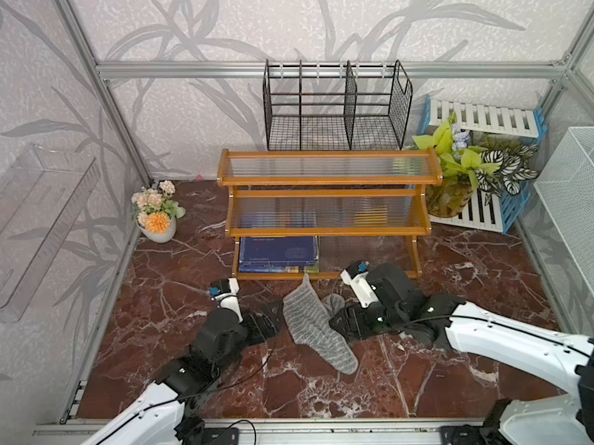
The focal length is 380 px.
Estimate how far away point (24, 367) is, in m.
0.76
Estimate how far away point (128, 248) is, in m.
1.11
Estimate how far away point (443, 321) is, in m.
0.58
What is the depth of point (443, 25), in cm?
90.7
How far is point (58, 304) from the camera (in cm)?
85.2
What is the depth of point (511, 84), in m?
1.02
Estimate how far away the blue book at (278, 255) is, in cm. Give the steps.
Edge pixels: (238, 255), (319, 255)
Real span ≈ 21.6 cm
Span in pixels = 319 − 238 = 81 px
Distance from the camera = focal length × real span / span in pixels = 380 × 21.6 / 81 = 101.3 cm
